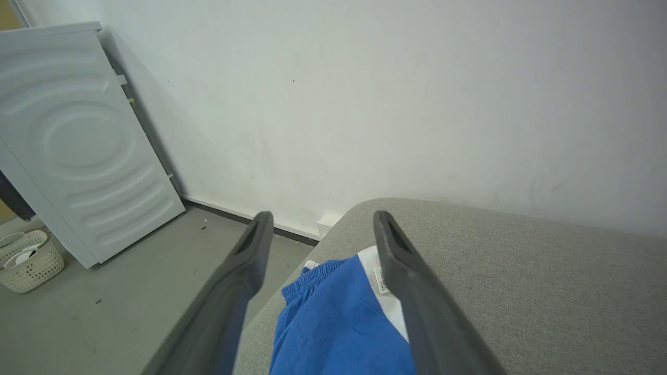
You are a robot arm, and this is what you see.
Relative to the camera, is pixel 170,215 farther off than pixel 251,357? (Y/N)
Y
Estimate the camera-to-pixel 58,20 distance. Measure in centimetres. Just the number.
97.3
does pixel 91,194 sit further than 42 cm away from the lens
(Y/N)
Y
